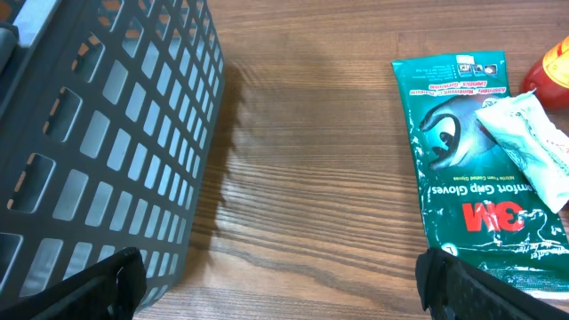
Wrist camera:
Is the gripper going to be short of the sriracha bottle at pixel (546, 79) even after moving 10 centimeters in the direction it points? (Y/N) Y
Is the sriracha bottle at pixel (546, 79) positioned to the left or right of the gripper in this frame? Right
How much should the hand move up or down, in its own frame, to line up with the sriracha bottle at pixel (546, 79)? 1.3 centimeters up
